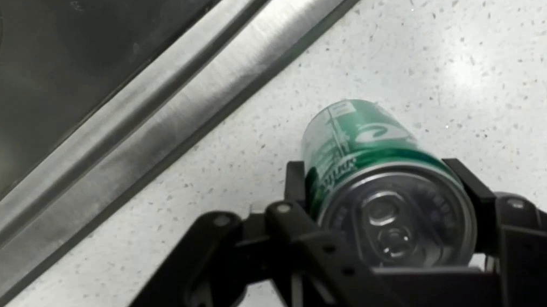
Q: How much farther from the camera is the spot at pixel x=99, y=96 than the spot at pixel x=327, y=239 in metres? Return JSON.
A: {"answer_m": 0.262}
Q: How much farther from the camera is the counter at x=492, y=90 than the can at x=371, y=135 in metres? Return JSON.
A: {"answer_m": 0.067}
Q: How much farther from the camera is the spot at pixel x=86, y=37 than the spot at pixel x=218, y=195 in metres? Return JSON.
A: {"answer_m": 0.100}
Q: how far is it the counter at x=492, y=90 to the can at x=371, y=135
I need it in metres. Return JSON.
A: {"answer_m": 0.116}
